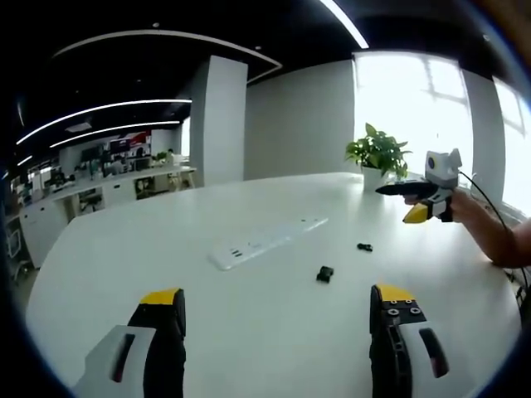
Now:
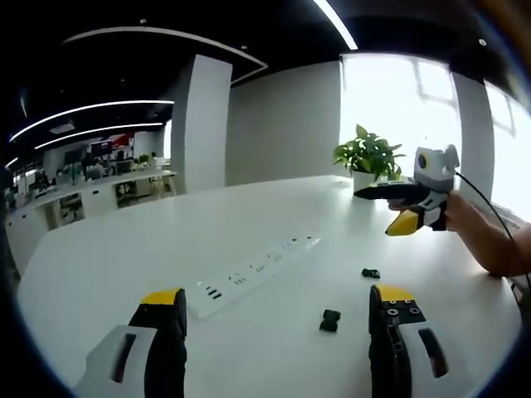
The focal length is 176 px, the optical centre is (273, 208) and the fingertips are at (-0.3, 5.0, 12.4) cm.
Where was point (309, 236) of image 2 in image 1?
[315, 219]
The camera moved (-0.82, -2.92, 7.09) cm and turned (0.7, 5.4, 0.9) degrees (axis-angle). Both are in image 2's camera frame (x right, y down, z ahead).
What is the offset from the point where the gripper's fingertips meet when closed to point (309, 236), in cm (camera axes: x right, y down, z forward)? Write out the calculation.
In image 1: (315, 219)
Lens distortion: small
With the camera's turn undone = (315, 219) rotated by (-0.7, -5.4, -0.9) degrees = (298, 220)
Parallax in y = 220 − 236 = -16 px
Pixels from centre = 220 − 208 = 12 px
Depth = (focal length × move down − pixels from centre × move ahead) / parallax = (176 × (-2.92) − 12 × 7.09) / (-16) = (-513.92 − 85.08) / (-16) = -599 / (-16) = 37.4 cm
Right of the camera ≈ 7.7 cm
Down from the camera ≈ 6.2 cm
From the fingertips = (right, down, depth) − fingertips = (7.7, 6.2, 37.4) − (-0.3, 5.0, 12.4) = (8.0, 1.2, 25.0) cm
Between the fingers? no
